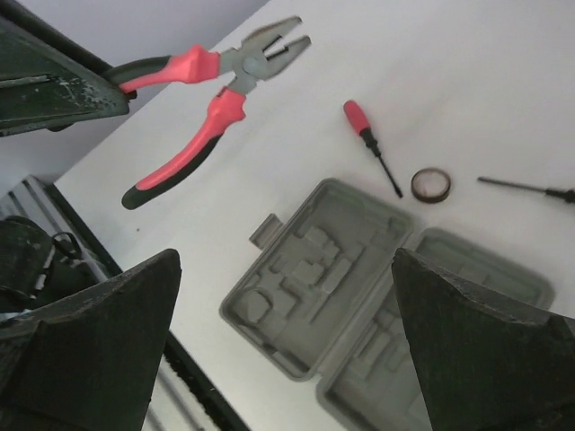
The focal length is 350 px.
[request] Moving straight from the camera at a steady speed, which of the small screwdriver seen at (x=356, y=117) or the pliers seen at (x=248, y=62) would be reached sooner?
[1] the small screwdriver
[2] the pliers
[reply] 2
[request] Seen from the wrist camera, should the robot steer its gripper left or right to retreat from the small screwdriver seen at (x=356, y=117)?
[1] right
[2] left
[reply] 2
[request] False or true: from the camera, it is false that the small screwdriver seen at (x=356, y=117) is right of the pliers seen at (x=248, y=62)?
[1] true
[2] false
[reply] 2
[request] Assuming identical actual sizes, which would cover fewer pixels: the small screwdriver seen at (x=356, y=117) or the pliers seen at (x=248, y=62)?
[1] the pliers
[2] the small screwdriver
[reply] 2
